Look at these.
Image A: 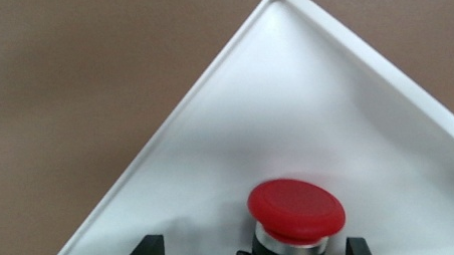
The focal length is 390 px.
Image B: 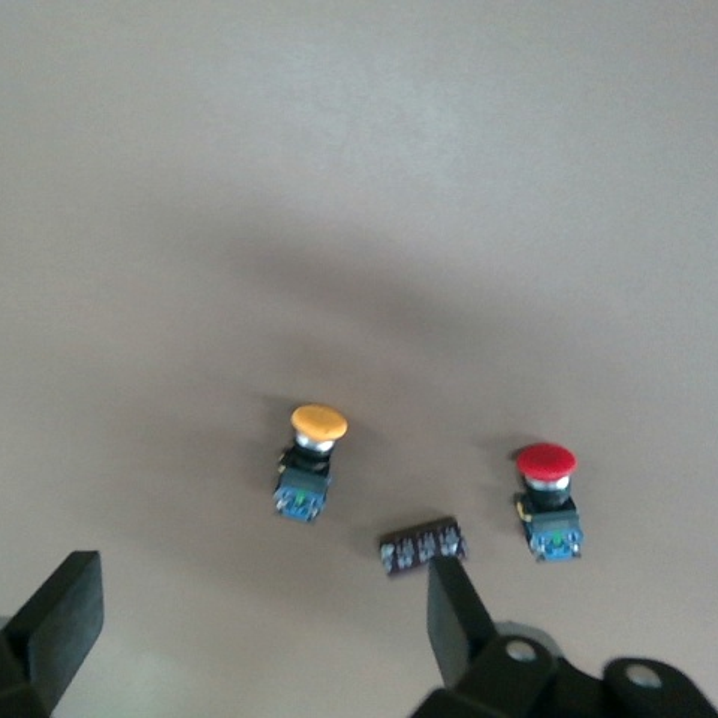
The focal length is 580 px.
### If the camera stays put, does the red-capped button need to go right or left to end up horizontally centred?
Left.

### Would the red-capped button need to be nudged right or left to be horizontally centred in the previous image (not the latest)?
Left.

